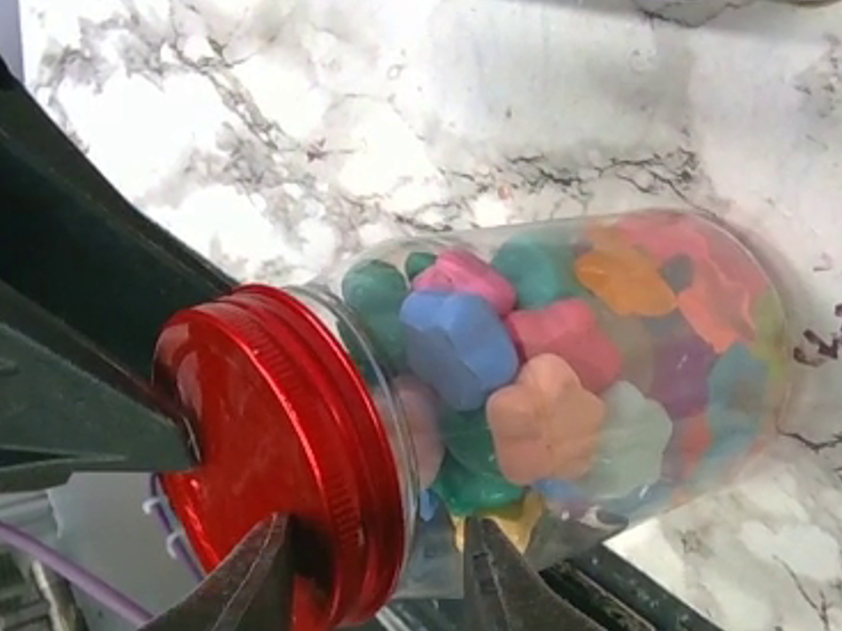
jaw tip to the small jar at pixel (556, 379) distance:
40 millimetres.
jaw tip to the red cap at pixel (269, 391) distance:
31 millimetres.
